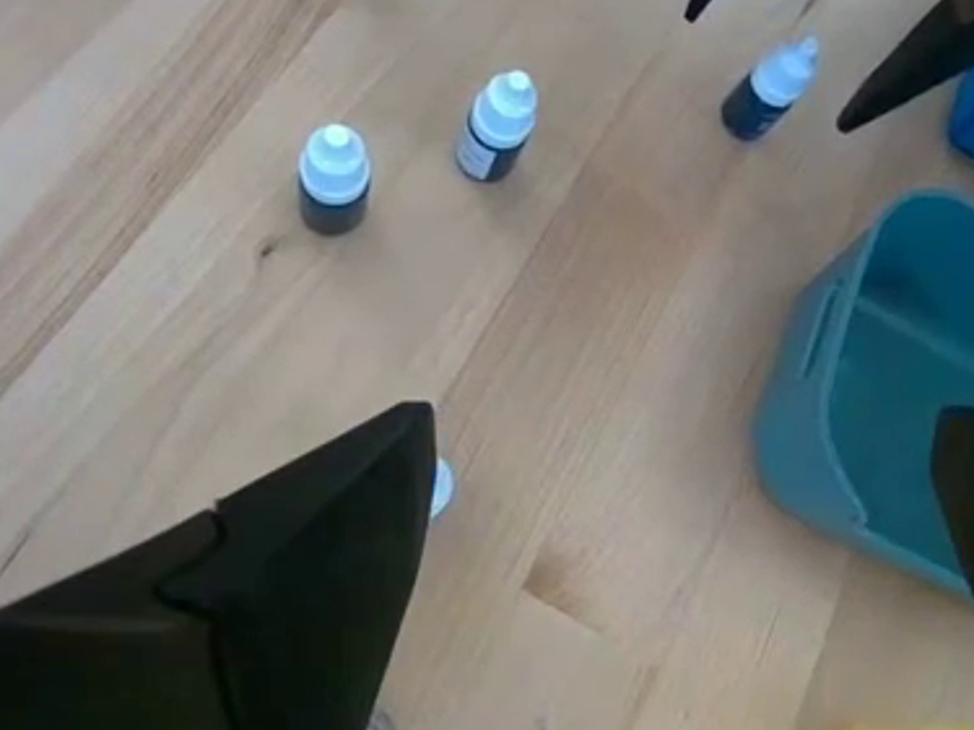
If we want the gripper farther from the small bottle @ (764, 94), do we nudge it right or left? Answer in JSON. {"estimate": "left"}
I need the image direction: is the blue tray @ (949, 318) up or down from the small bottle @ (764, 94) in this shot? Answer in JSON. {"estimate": "down"}
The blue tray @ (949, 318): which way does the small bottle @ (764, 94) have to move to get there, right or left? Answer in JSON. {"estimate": "right"}
